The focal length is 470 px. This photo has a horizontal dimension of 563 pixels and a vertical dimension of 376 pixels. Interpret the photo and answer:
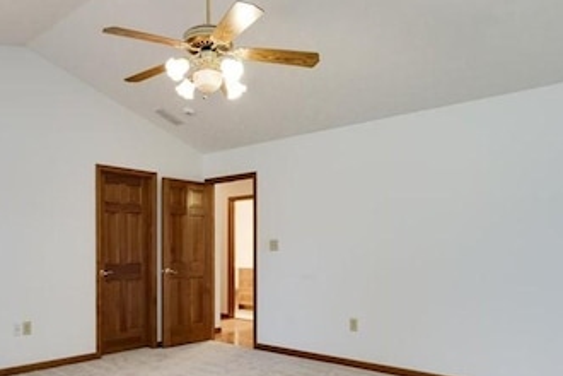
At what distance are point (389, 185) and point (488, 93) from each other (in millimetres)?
1117

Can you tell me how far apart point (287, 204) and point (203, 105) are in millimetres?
1463

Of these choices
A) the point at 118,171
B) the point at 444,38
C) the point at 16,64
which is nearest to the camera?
the point at 444,38

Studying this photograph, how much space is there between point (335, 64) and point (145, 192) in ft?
8.99

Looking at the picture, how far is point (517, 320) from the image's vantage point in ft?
13.3

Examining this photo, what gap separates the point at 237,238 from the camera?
9.40m

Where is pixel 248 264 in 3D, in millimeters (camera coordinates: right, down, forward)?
(-693, 1529, 9161)

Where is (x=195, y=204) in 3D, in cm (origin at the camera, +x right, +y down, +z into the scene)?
(-115, 23, 605)

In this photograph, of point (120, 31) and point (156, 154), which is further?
point (156, 154)

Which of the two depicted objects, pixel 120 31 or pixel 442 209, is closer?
pixel 120 31

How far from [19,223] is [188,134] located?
7.64 feet

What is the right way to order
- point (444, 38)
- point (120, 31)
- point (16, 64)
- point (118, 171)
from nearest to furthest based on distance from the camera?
point (120, 31) → point (444, 38) → point (16, 64) → point (118, 171)

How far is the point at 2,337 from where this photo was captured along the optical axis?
3.99m

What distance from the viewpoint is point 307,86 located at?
15.0ft

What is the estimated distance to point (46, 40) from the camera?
4373 mm

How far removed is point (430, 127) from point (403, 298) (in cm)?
161

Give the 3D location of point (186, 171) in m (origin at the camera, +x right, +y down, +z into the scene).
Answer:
(-1.27, -0.19, 6.13)

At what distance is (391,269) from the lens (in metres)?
4.70

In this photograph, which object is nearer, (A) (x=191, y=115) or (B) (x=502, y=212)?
(B) (x=502, y=212)

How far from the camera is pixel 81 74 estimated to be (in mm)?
4877

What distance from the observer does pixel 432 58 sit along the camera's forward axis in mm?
4016

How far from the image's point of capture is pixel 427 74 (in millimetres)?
4201

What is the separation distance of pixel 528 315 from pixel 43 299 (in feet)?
14.4
